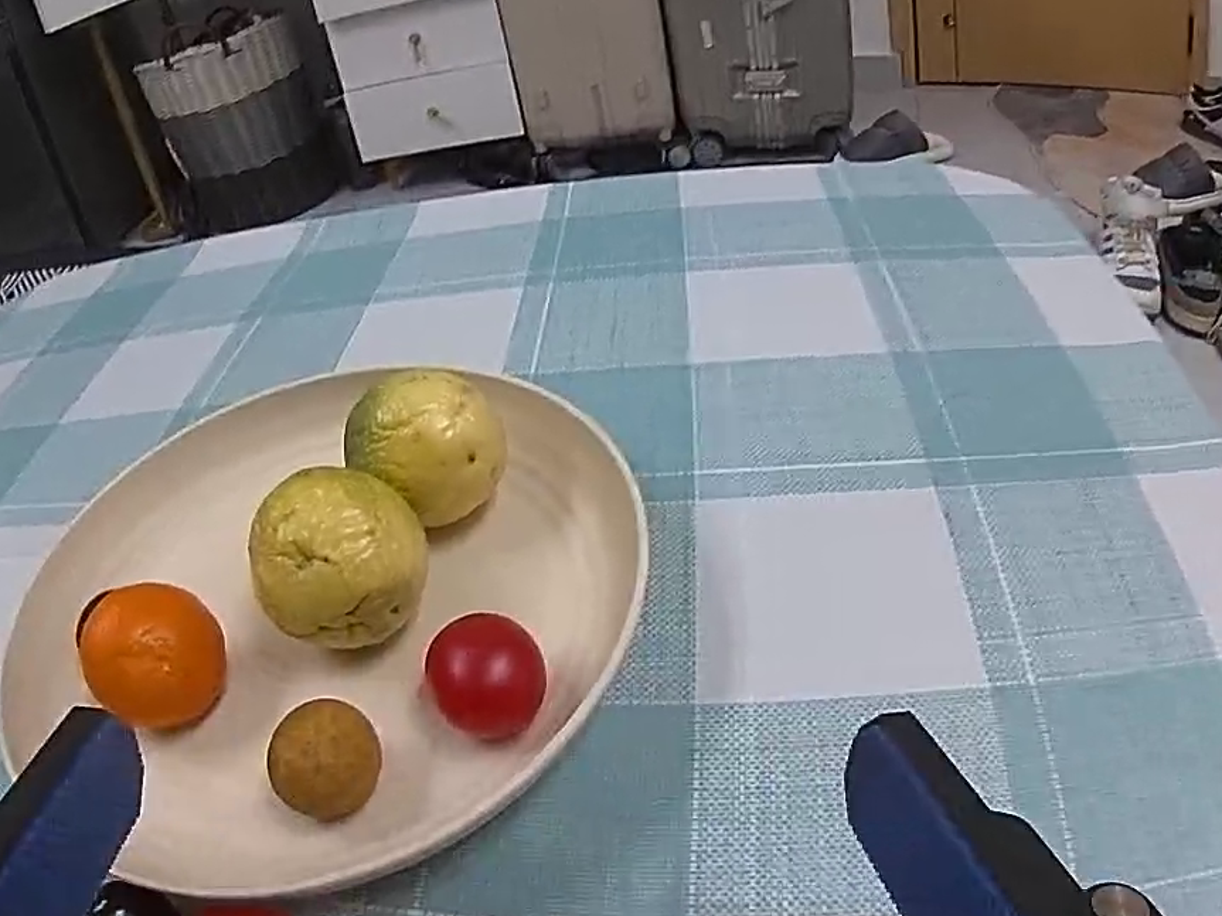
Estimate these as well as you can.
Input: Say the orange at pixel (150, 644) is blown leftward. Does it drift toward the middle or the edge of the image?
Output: the edge
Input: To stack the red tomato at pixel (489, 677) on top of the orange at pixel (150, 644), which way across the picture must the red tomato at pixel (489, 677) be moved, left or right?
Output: left
